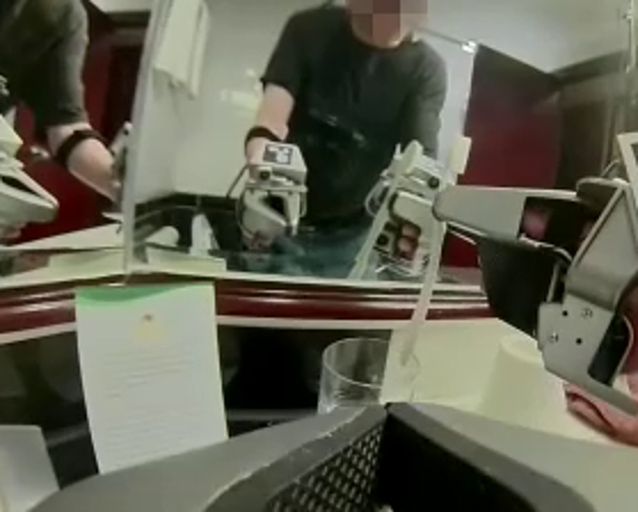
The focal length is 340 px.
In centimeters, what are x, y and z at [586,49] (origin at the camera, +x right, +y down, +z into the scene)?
(161.7, -128.7, 151.4)

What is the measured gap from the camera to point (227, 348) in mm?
300

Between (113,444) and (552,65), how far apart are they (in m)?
2.699

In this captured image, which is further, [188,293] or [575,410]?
[575,410]

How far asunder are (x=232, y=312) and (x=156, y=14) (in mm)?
253

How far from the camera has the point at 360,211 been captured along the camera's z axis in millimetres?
953

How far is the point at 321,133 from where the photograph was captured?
870 mm

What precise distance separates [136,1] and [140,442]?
239.4 cm

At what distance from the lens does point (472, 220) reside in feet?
0.683

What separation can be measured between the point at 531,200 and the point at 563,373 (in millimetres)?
102

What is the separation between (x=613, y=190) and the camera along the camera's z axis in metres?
0.137

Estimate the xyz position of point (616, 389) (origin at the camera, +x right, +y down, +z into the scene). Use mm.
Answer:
(158, 78, 140)

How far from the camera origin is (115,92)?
6.302 ft

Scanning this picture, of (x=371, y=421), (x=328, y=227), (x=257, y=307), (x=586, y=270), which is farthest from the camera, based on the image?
(x=328, y=227)

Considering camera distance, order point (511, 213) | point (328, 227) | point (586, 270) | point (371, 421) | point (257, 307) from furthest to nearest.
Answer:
point (328, 227) → point (257, 307) → point (511, 213) → point (586, 270) → point (371, 421)

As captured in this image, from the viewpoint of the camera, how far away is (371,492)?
0.309 ft

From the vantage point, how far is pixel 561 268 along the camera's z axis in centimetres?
17.4

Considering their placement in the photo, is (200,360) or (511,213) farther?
(200,360)

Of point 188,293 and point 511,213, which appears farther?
point 188,293

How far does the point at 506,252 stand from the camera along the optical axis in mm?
208

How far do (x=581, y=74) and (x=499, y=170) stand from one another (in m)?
0.881

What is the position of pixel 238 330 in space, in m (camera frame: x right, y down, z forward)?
(-0.069, 0.063, 0.295)

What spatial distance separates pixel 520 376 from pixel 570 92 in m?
2.287
